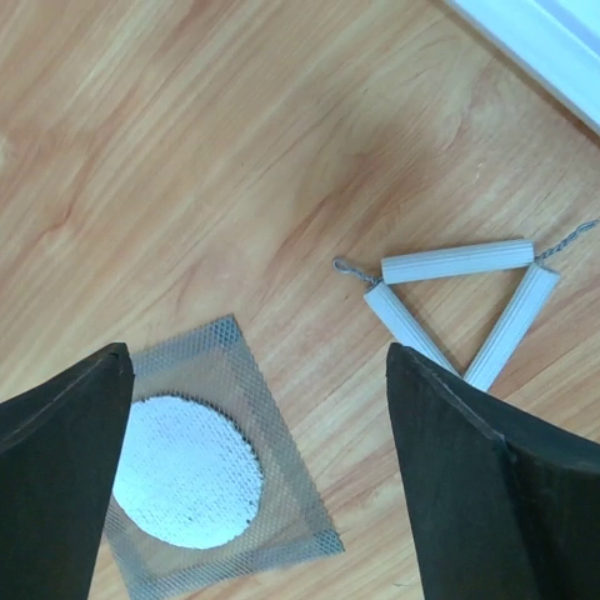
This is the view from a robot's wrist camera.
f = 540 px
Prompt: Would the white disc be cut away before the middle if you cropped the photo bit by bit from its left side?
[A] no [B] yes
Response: B

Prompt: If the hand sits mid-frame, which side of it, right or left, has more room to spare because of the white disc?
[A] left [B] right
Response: B

